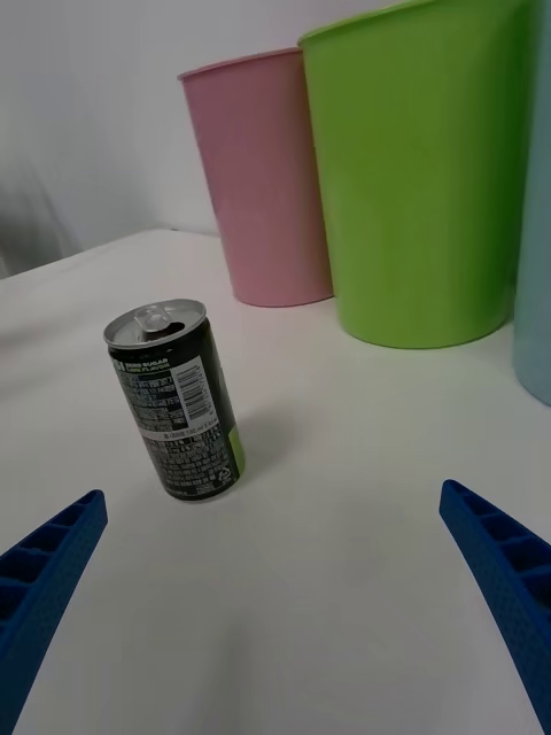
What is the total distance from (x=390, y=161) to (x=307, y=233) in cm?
14.8

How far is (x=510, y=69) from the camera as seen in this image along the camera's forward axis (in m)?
0.26

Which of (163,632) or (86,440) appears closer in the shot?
(163,632)

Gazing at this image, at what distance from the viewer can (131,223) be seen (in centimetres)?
101.4

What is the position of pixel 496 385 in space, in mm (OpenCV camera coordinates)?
(152, 10, 303)

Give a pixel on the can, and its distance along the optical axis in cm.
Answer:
[179,397], 22.1 cm

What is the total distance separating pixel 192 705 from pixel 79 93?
1.08 m

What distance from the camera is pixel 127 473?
28.9 cm

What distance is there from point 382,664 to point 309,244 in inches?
14.08

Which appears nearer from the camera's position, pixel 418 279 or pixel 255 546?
pixel 255 546

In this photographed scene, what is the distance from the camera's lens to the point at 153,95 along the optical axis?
2.404 feet

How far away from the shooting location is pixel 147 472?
0.29m

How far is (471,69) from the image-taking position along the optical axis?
0.26 meters

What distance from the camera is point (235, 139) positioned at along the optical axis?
0.40m

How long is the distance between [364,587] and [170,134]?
0.77 metres

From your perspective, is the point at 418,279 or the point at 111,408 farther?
the point at 111,408

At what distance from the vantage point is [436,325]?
34.5cm

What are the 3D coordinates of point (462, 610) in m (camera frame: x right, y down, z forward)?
(0.077, 0.097, 0.181)
